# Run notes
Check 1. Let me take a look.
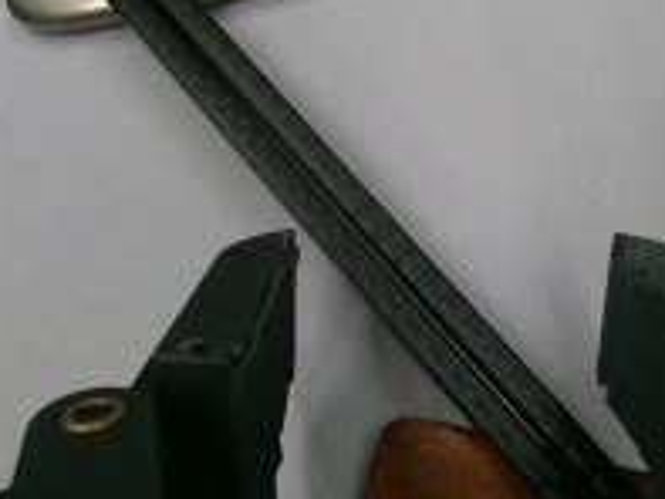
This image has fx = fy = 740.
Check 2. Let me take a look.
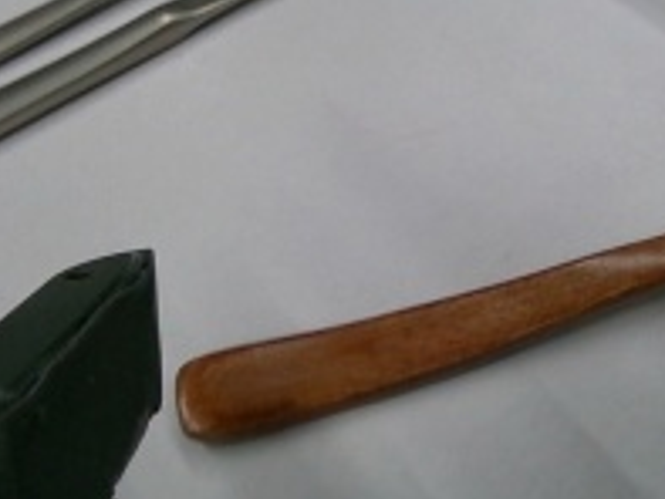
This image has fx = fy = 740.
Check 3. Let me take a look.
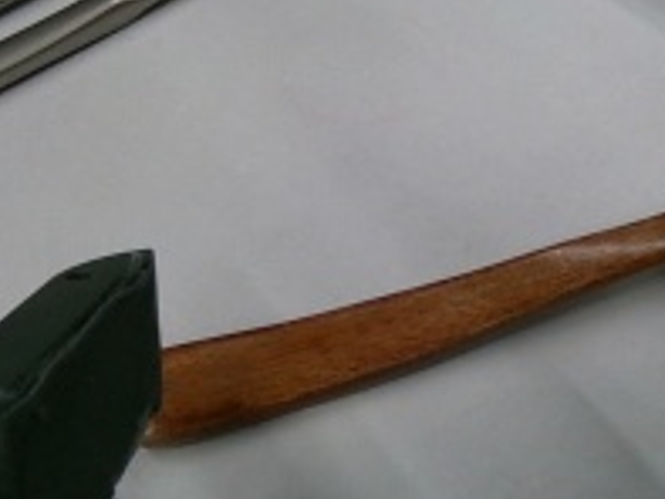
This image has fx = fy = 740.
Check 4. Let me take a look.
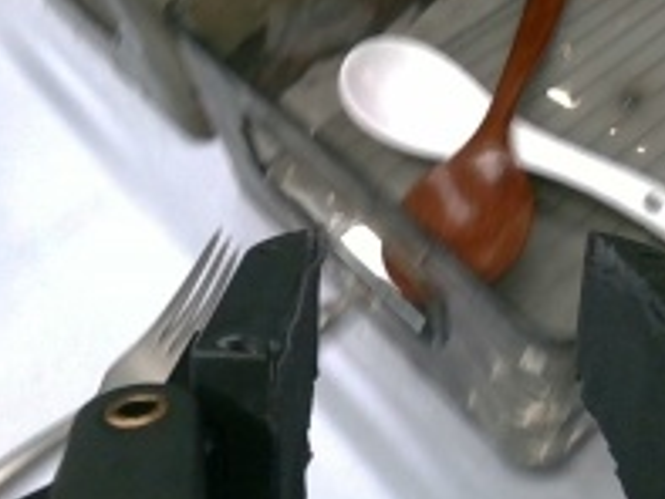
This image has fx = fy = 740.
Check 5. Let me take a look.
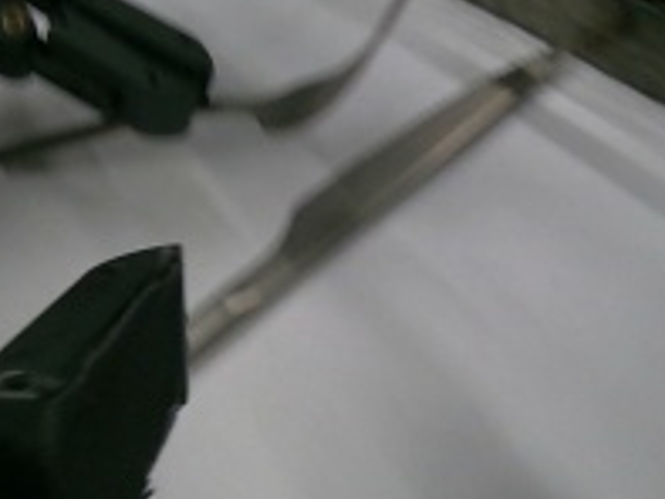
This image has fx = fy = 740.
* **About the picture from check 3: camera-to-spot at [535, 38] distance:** 0.171 metres.
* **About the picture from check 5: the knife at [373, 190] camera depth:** 0.209 metres.
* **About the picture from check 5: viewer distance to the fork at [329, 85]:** 0.253 metres.
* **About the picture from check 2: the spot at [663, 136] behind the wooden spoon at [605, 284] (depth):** 0.028 metres.
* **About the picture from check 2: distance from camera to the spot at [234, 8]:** 0.203 metres.
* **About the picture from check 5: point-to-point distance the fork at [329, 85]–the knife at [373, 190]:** 0.060 metres.
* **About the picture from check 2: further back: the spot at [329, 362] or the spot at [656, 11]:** The spot at [656, 11].
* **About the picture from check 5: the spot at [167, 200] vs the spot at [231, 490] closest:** The spot at [231, 490].
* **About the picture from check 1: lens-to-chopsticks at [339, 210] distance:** 0.117 metres.
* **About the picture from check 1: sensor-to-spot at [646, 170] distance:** 0.121 metres.
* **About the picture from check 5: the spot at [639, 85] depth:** 0.203 metres.
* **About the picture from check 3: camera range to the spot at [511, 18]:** 0.176 metres.
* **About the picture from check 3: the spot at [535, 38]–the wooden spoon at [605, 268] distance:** 0.071 metres.
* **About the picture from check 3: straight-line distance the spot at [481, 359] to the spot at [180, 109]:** 0.090 metres.
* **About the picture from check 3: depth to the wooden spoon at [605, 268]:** 0.125 metres.
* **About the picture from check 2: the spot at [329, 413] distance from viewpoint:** 0.130 metres.
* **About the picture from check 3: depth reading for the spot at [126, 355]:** 0.084 metres.
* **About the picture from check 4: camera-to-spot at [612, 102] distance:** 0.264 metres.
